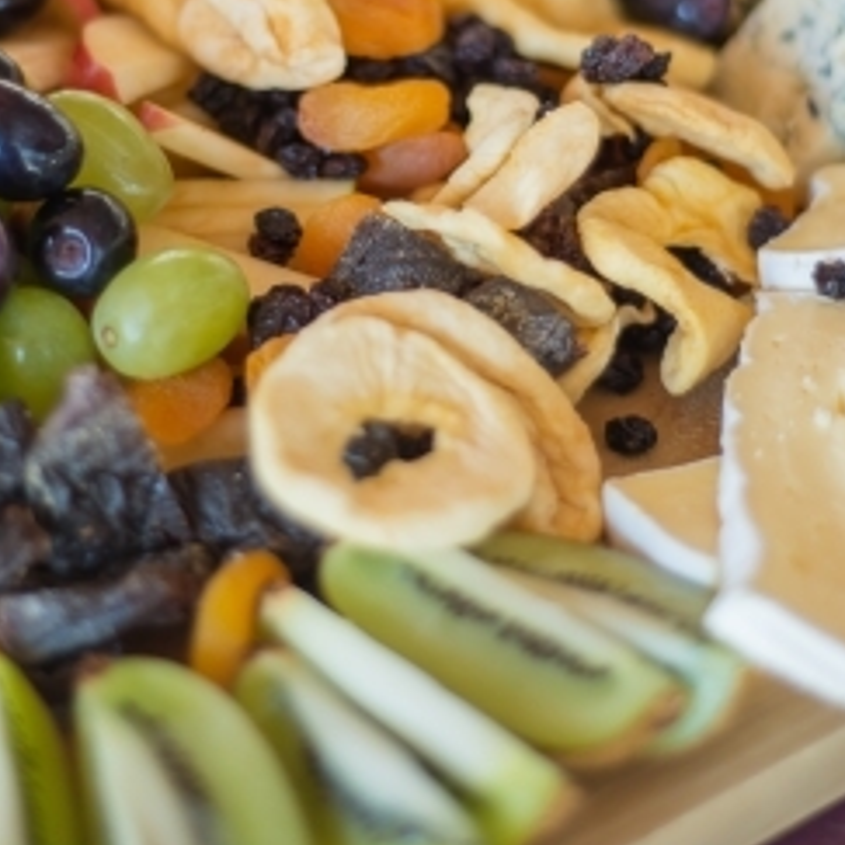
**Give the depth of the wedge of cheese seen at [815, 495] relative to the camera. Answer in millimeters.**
458 millimeters

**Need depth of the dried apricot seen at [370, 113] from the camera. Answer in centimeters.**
52.6 centimeters

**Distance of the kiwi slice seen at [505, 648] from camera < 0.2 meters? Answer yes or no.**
No

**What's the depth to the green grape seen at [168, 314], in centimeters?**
47.2 centimeters

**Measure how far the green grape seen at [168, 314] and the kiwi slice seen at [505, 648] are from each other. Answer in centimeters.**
7.9 centimeters

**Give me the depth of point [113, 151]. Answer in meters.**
0.504 meters

